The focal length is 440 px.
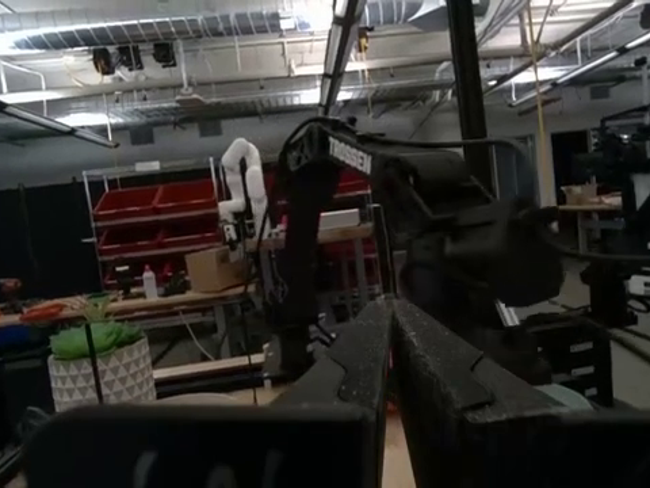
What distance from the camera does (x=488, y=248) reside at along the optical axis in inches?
12.36

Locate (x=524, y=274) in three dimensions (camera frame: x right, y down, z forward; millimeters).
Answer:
(147, 22, 311)

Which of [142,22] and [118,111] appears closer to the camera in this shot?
[142,22]

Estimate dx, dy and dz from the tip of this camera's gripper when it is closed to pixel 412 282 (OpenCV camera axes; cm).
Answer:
(5.6, 1.3, 25.9)

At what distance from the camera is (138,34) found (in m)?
3.547

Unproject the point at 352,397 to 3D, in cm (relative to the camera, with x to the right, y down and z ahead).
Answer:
(0.4, 2.1, 6.0)

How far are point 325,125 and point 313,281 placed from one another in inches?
10.89

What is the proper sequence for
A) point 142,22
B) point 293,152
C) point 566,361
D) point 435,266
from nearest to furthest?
point 435,266, point 293,152, point 566,361, point 142,22

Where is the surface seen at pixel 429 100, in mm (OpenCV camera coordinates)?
(1174, -1590, 4816)

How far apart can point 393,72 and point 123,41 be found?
8.223 feet

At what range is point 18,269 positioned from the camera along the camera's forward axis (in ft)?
11.810

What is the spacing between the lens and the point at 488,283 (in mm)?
318

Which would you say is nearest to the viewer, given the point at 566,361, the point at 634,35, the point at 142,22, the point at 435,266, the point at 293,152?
the point at 435,266

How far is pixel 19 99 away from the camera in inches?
166.63

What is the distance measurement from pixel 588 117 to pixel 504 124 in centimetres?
93.6

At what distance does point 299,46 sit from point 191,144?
1522 millimetres

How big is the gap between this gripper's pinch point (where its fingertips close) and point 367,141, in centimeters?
38.1

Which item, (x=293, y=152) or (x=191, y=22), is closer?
(x=293, y=152)

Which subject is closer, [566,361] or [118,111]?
[566,361]

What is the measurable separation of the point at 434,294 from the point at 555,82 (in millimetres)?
5122

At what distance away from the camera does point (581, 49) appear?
14.140ft

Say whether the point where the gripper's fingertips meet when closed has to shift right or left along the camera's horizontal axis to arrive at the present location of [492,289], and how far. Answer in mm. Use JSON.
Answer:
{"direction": "right", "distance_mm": 106}

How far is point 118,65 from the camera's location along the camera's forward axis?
4.182 metres

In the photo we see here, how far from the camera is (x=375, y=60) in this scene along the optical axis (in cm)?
430.2

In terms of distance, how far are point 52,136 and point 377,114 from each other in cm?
342.0

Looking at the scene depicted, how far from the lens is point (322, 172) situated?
56.9cm

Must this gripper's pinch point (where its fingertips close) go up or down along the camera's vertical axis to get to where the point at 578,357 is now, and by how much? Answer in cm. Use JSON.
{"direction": "down", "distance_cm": 19.3}
